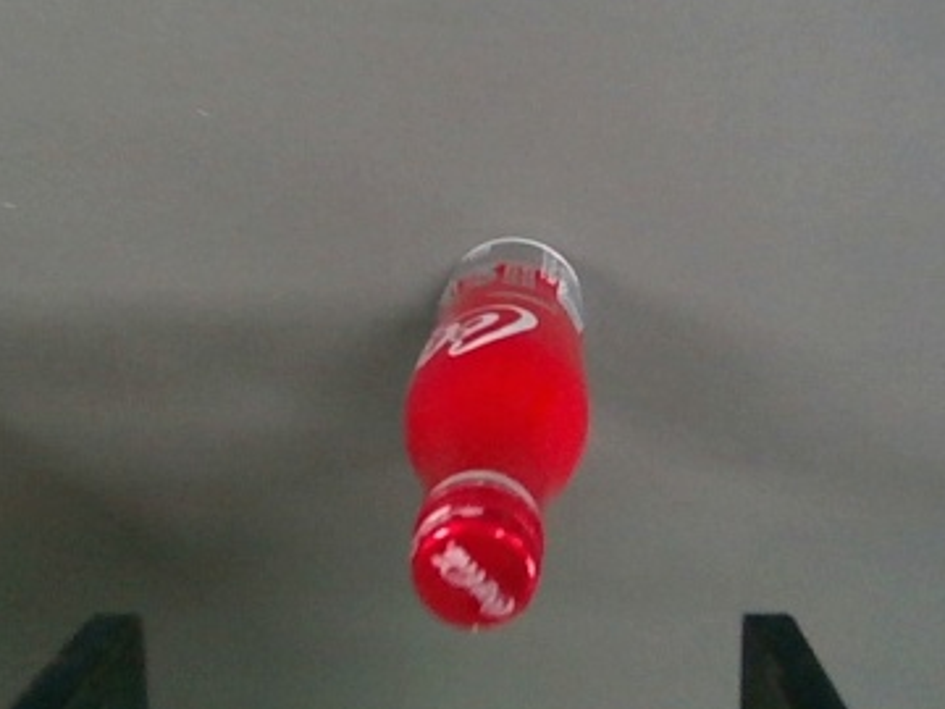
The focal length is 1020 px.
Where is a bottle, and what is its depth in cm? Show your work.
Pixel: (497, 392)
Opposite edges: (405, 433), (586, 433)
Size in pixels = 586 - 405 = 181 px
Actual size ≈ 4.7 cm
Distance from the camera = focal length × actual size / size in pixels = 1020 × 4.7 / 181 = 26.5 cm
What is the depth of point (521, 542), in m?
0.203
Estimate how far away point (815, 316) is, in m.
0.385
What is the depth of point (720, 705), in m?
0.436
